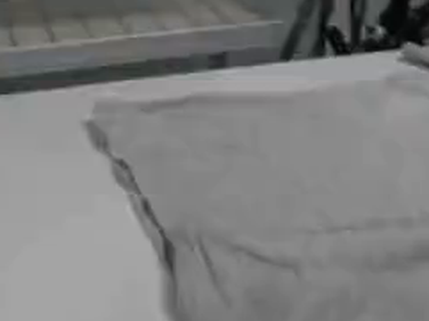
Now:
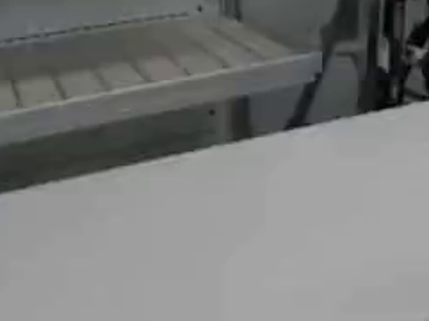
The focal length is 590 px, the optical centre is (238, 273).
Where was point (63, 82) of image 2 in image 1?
[53, 29]
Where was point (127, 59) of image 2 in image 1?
[113, 14]
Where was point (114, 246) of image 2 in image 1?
[72, 131]
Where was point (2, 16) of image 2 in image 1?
out of view
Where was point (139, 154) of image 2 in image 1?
hidden
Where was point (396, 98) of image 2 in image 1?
hidden
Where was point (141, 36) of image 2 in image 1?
out of view
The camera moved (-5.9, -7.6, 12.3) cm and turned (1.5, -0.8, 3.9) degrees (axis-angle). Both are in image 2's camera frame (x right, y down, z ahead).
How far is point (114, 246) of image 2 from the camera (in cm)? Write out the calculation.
In image 1: (72, 131)
Lens distortion: small
With the camera's turn undone = (72, 131) rotated by (-1.5, 0.8, -3.9) degrees = (73, 159)
Parallax in y = 159 - 246 = -87 px
Pixels from centre = 159 - 273 = -114 px
Depth = (focal length * move down - pixels from centre * move ahead) / parallax = (590 * (-7.6) - (-114) * 12.3) / (-87) = (-4484 - (-1402.2)) / (-87) = -3081.8 / (-87) = 35.4 cm
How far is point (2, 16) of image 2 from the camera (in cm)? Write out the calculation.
In image 1: out of view, so can't triangulate
Estimated depth ≈ 100.8 cm
